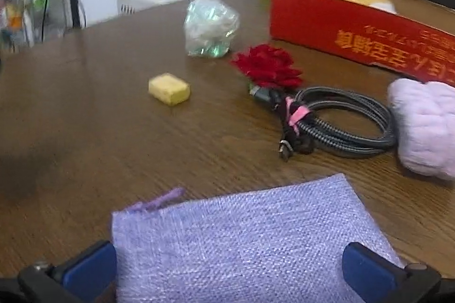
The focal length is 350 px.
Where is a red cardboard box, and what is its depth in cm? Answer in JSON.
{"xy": [407, 44], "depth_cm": 32.9}
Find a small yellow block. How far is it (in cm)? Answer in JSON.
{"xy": [168, 89], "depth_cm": 27.8}
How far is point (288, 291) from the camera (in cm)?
15.2
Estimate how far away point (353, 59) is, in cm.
37.5
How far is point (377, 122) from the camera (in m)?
0.272
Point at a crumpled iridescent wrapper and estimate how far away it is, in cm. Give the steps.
Pixel: (209, 26)
Edges: (183, 27), (239, 27)
Size in the image = 239 - 183 = 56 px
Real size ≈ 5.7 cm
Depth = focal length × real size / size in the image = 350 × 5.7 / 56 = 35.6 cm
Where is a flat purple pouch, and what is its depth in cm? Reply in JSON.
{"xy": [243, 255], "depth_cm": 16.8}
